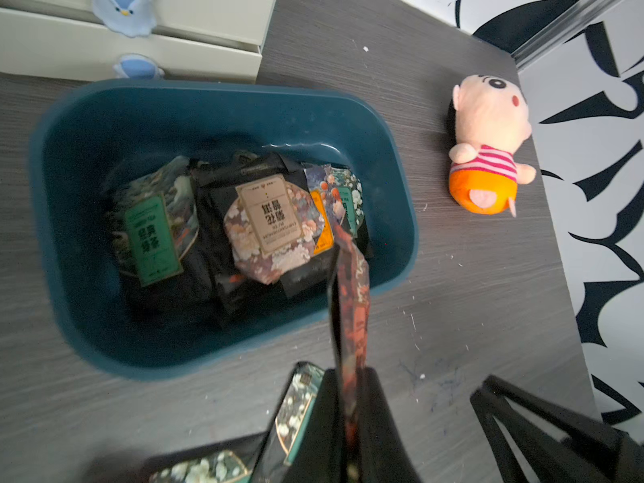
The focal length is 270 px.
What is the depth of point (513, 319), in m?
0.40
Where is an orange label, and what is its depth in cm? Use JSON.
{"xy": [323, 247], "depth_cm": 22.8}
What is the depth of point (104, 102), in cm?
16.0
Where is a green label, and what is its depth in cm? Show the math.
Pixel: (148, 230)
Endpoints: (141, 201), (162, 279)
Span in pixels = √((162 - 141)² + (279 - 201)²) = 81 px
True span ≈ 5.0 cm
Distance = focal length · true span / span in pixels = 270 · 5.0 / 81 = 16.7 cm
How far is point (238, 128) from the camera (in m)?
0.23
